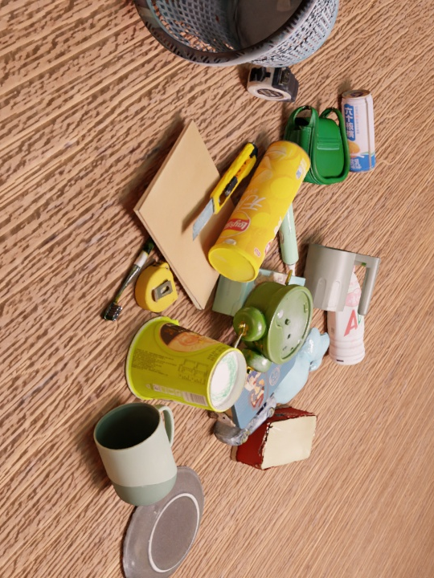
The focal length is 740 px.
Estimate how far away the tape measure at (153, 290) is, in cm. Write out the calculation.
Opposite edges: (156, 262), (156, 313)
Real size parallel to the image plane ≈ 6.3 cm
Size in pixels = 313 - 262 = 51 px
Distance from the camera = focal length * real size / size in pixels = 740 * 6.3 / 51 = 91.4 cm
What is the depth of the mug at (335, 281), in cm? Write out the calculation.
Opposite edges: (304, 272), (373, 287)
Real size parallel to the image plane ≈ 12.1 cm
Size in pixels = sqrt((373 - 304)^2 + (287 - 272)^2) = 71 px
Distance from the camera = focal length * real size / size in pixels = 740 * 12.1 / 71 = 126.1 cm
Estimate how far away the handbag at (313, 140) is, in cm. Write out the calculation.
Opposite edges: (311, 106), (311, 183)
Real size parallel to the image plane ≈ 12.0 cm
Size in pixels = 183 - 106 = 77 px
Distance from the camera = focal length * real size / size in pixels = 740 * 12.0 / 77 = 115.3 cm
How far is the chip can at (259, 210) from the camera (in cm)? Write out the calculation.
Opposite edges: (293, 142), (226, 278)
Real size parallel to the image plane ≈ 21.2 cm
Size in pixels = sqrt((293 - 226)^2 + (278 - 142)^2) = 152 px
Distance from the camera = focal length * real size / size in pixels = 740 * 21.2 / 152 = 103.2 cm
